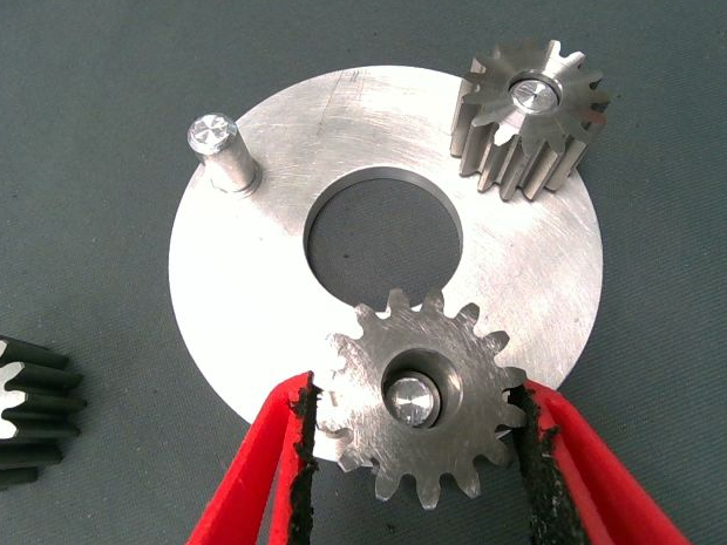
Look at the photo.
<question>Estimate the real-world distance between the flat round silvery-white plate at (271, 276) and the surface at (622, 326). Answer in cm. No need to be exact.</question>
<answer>approx. 11cm</answer>
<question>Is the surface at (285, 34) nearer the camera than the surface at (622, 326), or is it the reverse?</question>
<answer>the surface at (622, 326)</answer>
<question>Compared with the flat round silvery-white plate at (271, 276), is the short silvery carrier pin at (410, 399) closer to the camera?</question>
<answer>yep</answer>
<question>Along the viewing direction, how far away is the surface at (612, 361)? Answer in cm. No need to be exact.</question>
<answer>approx. 13cm</answer>
